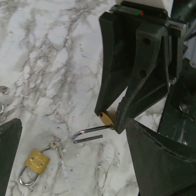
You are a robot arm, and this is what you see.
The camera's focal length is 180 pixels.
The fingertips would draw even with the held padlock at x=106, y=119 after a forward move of forty-four millimetres.
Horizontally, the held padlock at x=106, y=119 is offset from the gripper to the right.
